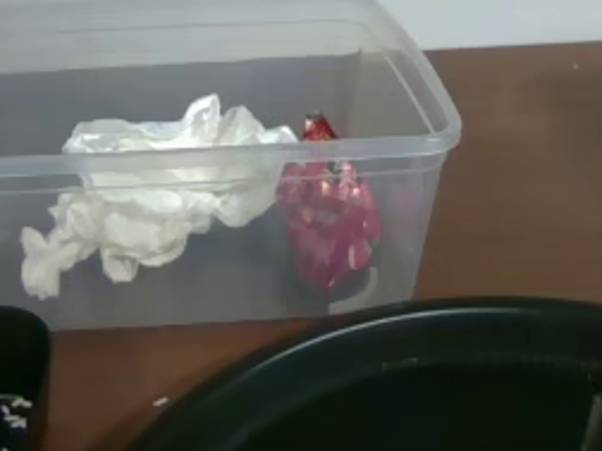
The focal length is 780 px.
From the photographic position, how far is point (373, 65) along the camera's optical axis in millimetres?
426

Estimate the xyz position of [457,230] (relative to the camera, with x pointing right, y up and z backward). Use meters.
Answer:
(0.083, -0.002, -0.436)

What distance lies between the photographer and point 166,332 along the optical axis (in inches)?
13.98

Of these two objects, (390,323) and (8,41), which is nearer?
(390,323)

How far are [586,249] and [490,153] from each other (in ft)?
0.338

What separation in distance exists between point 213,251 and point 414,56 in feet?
0.456

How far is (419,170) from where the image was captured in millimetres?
315

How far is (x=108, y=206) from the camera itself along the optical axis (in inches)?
11.94

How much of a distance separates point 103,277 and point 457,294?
0.172 meters

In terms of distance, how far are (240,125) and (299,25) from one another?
86mm

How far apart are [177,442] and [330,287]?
4.08 inches

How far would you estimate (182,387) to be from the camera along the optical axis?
0.331 meters

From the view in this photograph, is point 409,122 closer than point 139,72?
Yes

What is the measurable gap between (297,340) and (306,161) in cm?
7.6

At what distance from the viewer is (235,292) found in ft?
1.146

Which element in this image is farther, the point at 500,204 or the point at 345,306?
the point at 500,204

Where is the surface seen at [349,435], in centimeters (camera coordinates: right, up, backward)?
(1.8, -8.1, -31.0)

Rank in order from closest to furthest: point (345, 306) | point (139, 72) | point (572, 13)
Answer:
point (345, 306), point (139, 72), point (572, 13)

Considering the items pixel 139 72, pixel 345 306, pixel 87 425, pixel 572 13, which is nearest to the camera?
pixel 87 425

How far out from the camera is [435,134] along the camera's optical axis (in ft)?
1.021

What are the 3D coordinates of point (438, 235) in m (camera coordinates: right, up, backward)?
(0.073, -0.004, -0.433)

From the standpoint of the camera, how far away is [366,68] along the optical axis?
435 millimetres

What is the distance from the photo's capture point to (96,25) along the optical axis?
0.423m
